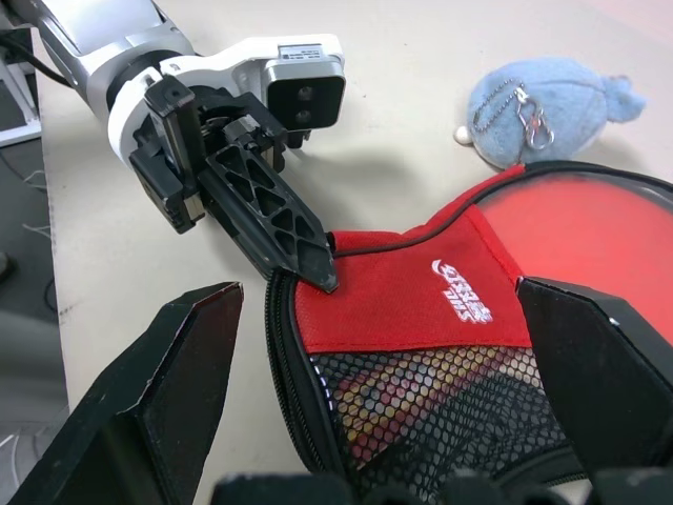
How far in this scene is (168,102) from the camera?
0.137m

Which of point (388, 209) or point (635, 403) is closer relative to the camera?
point (635, 403)

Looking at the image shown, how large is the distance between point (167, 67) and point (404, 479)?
168 millimetres

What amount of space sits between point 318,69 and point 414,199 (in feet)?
0.349

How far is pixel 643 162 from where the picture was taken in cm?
28.5

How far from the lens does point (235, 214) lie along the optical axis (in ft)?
0.513

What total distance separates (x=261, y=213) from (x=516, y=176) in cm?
15.7

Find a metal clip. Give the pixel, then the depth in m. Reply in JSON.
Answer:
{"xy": [532, 123], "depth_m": 0.230}

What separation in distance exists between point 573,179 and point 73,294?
11.58 inches

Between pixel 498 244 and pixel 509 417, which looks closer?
pixel 509 417

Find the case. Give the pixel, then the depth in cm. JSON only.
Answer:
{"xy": [442, 347], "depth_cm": 14.7}

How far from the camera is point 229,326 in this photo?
9.5 centimetres

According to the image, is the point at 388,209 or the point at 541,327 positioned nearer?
the point at 541,327

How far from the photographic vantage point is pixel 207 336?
80 millimetres

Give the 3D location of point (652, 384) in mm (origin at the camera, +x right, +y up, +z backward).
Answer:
(48, -20, -62)

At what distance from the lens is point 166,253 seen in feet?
0.751

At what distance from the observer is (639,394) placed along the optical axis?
0.063 metres

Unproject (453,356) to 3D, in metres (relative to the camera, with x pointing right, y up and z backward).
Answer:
(0.043, -0.037, -0.146)

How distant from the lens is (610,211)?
0.241 m
